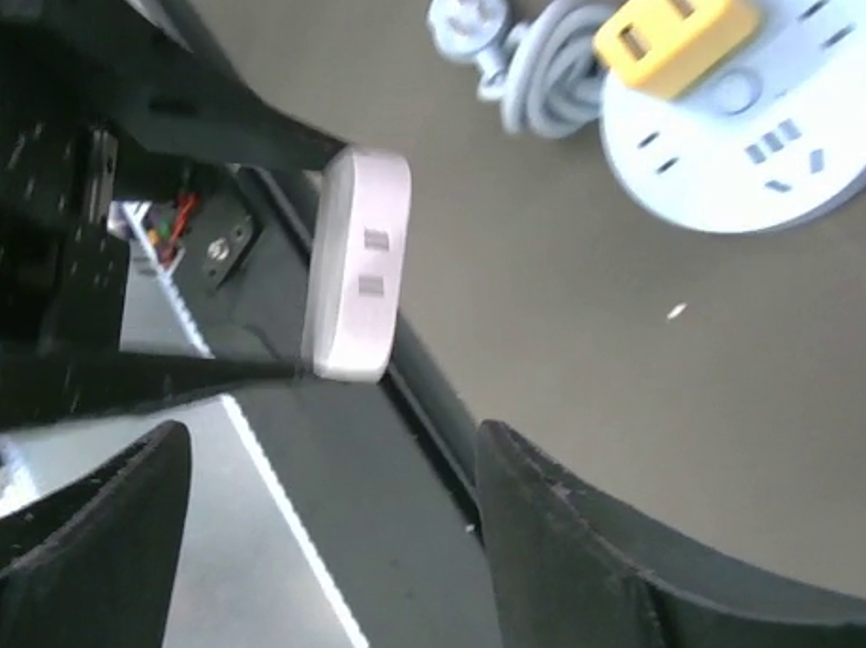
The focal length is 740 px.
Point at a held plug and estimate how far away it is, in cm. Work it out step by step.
Pixel: (361, 263)
Endpoints: (342, 380), (370, 151)
Span in pixels = sqrt((370 - 342)^2 + (380 - 151)^2) = 231 px
Actual span: about 6.4 cm
Depth = focal length * actual span / span in pixels = 740 * 6.4 / 231 = 20.5 cm
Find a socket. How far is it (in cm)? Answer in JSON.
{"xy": [756, 85], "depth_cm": 25.7}
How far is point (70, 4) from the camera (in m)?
0.166
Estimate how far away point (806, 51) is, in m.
0.246
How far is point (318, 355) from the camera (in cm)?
21.3
